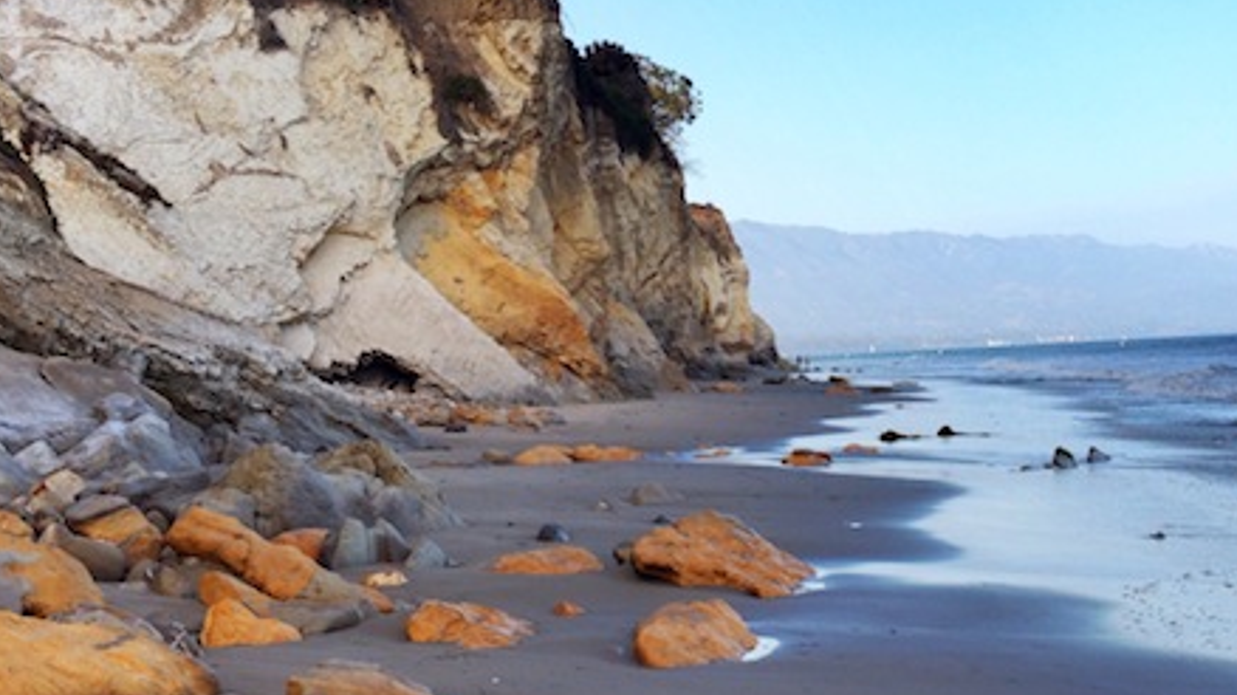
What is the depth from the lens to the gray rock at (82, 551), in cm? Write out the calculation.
Edge pixels: (51, 524), (123, 580)
True size across the view ≈ 38.2 cm
Size in pixels = √((123 - 51)² + (580 - 524)²) = 91 px
Focal length ≈ 1400 px
Depth = focal length · true size / size in pixels = 1400 · 38.2 / 91 = 587.7 cm
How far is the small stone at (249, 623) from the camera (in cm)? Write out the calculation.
Edge pixels: (199, 636), (301, 636)
True size across the view ≈ 35.6 cm
Size in pixels = 301 - 199 = 102 px
Depth = focal length · true size / size in pixels = 1400 · 35.6 / 102 = 488.6 cm
